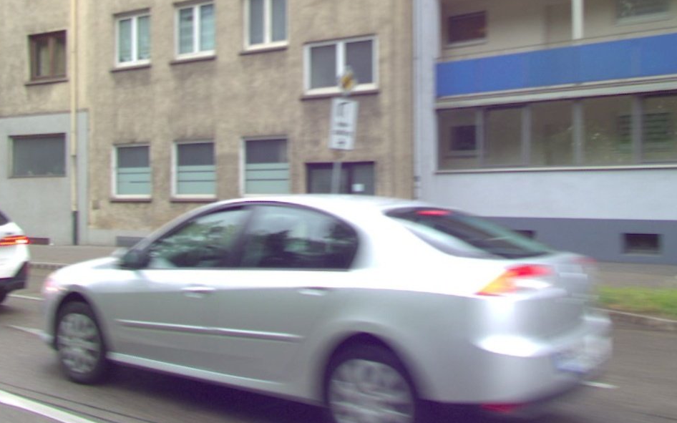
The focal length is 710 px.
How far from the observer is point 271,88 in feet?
54.7

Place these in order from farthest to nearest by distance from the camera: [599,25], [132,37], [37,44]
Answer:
1. [37,44]
2. [132,37]
3. [599,25]

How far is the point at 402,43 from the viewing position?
15597mm

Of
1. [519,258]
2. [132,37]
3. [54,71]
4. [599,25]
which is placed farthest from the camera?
[54,71]

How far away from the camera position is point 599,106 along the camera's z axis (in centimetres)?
1516

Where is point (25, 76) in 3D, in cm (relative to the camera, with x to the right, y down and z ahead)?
(-925, -387, 2107)

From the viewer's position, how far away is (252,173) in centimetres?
1719

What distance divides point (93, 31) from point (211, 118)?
505 cm

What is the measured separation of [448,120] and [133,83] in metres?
8.40

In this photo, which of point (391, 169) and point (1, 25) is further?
point (1, 25)

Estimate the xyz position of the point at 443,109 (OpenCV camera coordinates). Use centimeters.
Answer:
(236, -224, 1603)

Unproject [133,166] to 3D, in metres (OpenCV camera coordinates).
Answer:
(-5.53, -1.20, 19.28)

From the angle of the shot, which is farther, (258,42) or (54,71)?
(54,71)

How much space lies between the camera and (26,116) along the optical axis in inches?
830

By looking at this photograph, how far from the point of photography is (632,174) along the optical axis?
13.6 m

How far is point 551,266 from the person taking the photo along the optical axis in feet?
12.5

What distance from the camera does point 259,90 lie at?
55.2ft

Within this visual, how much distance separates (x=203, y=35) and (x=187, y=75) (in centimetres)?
108

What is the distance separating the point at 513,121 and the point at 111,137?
10662 mm

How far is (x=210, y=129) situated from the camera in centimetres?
1762

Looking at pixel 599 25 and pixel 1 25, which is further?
pixel 1 25

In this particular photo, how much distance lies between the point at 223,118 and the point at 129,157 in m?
3.52

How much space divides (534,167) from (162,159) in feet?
30.9
